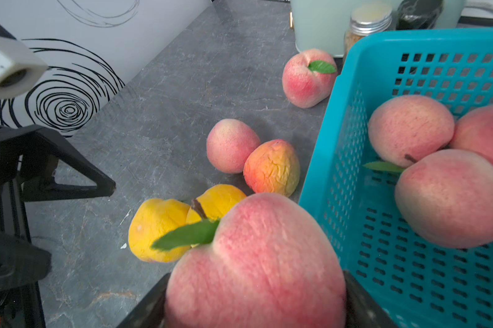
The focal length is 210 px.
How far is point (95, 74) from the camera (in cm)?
55.8
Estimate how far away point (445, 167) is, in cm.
16.9
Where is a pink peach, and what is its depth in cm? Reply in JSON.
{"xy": [255, 263], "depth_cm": 7.1}
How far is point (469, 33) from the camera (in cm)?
18.6
